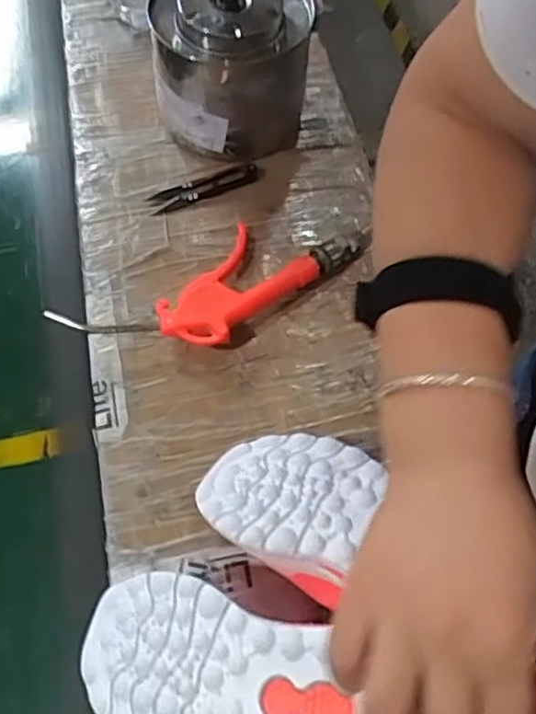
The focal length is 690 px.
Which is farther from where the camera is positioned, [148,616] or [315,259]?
[315,259]

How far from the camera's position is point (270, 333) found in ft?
1.809

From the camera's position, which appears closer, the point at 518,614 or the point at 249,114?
the point at 518,614

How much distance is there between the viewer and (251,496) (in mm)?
436

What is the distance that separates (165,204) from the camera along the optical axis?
61.4cm

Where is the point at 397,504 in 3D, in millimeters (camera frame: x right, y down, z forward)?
(55, 63, 302)

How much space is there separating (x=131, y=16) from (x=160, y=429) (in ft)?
1.613

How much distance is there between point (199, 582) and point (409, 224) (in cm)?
22.9

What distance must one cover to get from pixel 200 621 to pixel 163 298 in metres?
0.255

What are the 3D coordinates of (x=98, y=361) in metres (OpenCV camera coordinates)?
(-0.132, 0.003, 0.537)

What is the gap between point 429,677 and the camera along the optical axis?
0.266 m

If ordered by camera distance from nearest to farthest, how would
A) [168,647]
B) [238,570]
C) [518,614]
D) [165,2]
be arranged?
1. [518,614]
2. [168,647]
3. [238,570]
4. [165,2]

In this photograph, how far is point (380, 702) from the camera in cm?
26.7

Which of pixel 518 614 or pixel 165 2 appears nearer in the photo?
pixel 518 614

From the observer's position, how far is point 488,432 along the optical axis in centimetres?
29.9

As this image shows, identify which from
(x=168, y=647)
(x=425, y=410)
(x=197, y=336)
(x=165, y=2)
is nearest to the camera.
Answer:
(x=425, y=410)

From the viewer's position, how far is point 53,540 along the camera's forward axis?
508 mm

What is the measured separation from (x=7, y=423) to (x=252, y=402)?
19.6 centimetres

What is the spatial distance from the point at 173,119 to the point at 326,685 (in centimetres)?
48.6

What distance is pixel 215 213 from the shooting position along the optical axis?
611 millimetres

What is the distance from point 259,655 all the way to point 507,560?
5.92 inches

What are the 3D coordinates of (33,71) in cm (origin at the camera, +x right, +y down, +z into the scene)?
(-31.2, -38.0, 89.3)

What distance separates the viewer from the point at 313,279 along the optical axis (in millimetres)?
567
